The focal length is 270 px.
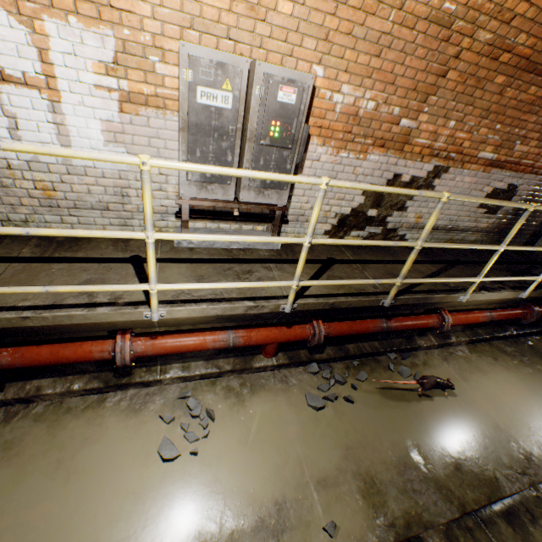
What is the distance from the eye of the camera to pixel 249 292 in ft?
9.04

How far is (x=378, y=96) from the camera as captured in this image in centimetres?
310

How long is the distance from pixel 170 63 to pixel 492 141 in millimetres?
4361

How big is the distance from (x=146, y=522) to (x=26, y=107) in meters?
3.51

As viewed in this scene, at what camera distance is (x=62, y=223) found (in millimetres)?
3020

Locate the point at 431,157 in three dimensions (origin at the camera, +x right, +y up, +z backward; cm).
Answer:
(226, 160, -381)

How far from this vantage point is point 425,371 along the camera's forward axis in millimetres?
3643

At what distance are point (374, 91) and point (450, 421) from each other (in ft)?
12.6

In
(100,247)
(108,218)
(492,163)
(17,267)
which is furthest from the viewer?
(492,163)

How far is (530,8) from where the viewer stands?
106 inches

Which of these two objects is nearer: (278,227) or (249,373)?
(249,373)

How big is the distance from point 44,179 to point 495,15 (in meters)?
4.83

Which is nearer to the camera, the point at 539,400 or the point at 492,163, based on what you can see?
the point at 539,400

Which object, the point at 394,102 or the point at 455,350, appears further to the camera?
the point at 455,350

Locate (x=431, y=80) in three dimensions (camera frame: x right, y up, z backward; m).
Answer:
(1.85, 2.20, -3.13)

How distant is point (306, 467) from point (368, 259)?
2.65m

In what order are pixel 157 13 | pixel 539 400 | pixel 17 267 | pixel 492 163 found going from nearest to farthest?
pixel 157 13, pixel 17 267, pixel 539 400, pixel 492 163

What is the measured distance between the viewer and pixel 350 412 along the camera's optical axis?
2.94m

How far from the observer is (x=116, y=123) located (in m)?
2.63

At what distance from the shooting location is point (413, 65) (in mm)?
2965

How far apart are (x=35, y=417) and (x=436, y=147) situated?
5444 mm

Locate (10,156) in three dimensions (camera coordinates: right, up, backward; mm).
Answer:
(-2459, 1083, -2559)

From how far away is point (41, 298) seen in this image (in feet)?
7.20
